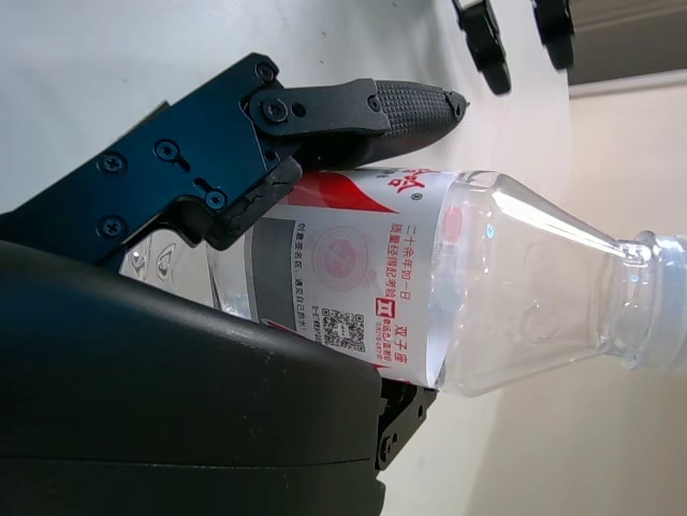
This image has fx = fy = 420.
Which one is more distant from the lens: pixel <96, 220> or the bottle at <451, 296>?
bottle at <451, 296>

Give the 3D distance separating the bottle at <451, 296> and pixel <417, 287>. Measure in cm.
0.7

pixel <90, 323> vs pixel <417, 287>, which is further away
pixel <417, 287>

Pixel <87, 195> — depth (cm)?
6.6

What's the distance to pixel <117, 177> from the camera position (cm)?
6.8

What's the 3D distance pixel <90, 323> to pixel <388, 228> (cm)?
5.7

Say the depth of pixel <375, 198>. Measure in cm.
9.3

